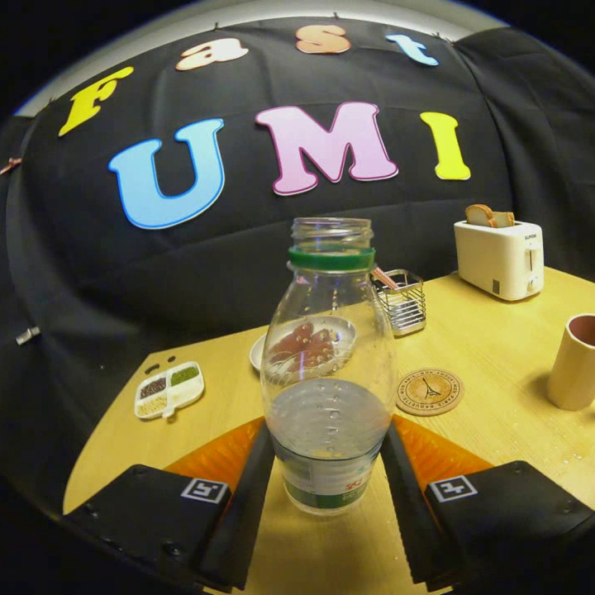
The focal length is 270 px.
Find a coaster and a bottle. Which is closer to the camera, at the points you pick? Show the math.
Coaster: at (430, 387), depth ≈ 31.7 cm
Bottle: at (327, 370), depth ≈ 9.2 cm
Compare the depths: 9.2 < 31.7
Closer to the camera: bottle
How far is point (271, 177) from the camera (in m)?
0.572
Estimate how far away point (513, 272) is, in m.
0.439
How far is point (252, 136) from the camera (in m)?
0.524
